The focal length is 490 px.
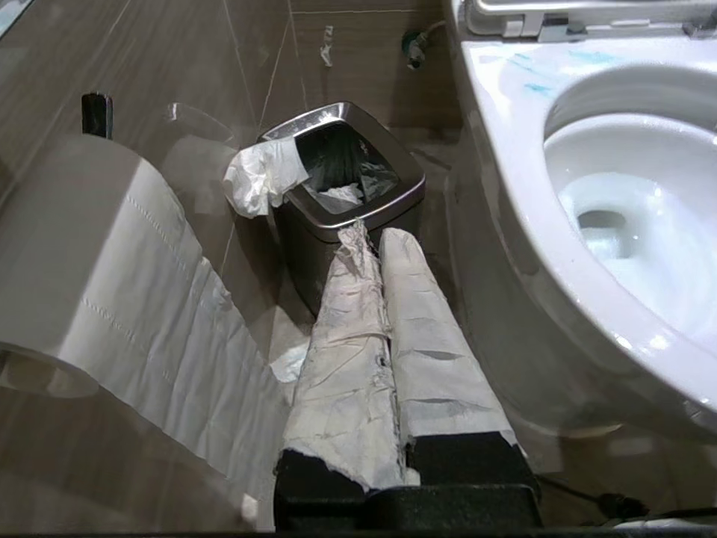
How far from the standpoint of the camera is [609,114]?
605mm

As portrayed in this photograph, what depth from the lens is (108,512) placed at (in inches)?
13.98

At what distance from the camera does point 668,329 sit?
0.378 metres

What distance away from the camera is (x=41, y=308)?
0.167 m

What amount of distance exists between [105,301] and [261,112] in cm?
63.9

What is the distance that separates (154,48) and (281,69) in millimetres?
515

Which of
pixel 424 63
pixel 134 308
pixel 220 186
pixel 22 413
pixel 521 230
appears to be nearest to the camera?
pixel 134 308

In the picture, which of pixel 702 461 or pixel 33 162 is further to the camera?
pixel 702 461

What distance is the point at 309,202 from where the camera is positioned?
2.066 feet

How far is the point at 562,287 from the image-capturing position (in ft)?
1.329

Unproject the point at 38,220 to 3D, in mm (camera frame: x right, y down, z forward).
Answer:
(-127, -19, 186)

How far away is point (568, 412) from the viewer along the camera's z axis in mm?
697

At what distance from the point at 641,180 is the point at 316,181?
1.517 feet

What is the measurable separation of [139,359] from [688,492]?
0.781 metres

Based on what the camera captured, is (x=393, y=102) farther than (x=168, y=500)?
Yes

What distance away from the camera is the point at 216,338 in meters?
0.301

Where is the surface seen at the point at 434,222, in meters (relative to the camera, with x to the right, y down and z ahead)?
(0.153, -0.094, 0.999)

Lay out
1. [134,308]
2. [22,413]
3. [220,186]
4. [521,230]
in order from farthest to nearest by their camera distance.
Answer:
[220,186]
[521,230]
[22,413]
[134,308]

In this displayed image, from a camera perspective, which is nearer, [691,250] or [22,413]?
[22,413]

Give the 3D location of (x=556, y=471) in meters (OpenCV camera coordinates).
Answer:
(0.286, 0.292, 0.709)

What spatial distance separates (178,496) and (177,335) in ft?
1.041

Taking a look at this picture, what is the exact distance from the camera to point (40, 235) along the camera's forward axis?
0.182 m

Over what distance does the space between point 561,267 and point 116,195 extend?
34.7cm
